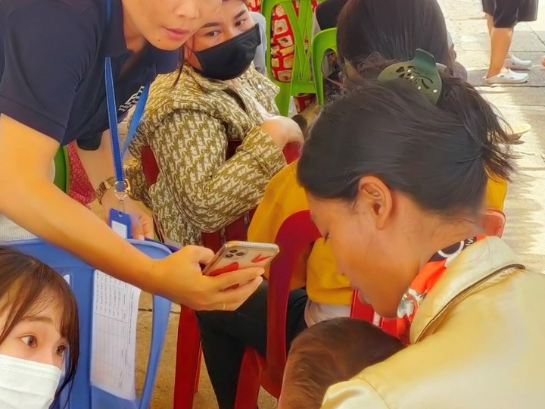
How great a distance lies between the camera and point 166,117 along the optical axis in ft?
7.73

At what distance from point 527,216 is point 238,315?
2.26m

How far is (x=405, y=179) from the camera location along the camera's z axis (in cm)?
125

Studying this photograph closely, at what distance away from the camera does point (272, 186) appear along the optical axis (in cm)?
212

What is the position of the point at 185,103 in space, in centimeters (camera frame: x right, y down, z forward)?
(-21, -24, 234)

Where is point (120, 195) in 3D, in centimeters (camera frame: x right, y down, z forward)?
(-32, -2, 205)

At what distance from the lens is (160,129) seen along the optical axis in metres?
2.37

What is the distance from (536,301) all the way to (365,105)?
35 cm

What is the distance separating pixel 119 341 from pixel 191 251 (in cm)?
33

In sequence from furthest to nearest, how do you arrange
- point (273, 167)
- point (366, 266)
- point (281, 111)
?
1. point (281, 111)
2. point (273, 167)
3. point (366, 266)

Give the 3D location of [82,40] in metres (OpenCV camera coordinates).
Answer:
(-0.32, -0.27, 1.61)

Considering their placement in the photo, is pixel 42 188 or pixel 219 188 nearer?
pixel 42 188

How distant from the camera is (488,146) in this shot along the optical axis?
1.35 metres

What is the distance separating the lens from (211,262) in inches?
62.8

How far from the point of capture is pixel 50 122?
158 cm

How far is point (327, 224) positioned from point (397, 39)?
3.12 feet

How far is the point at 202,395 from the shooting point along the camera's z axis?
2.94m

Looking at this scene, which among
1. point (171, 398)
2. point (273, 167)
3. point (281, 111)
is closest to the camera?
point (273, 167)

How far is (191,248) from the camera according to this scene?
1.59m

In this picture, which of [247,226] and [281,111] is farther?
[281,111]

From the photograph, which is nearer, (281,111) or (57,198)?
(57,198)

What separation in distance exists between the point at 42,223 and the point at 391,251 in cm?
62

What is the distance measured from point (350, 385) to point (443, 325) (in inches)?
5.8
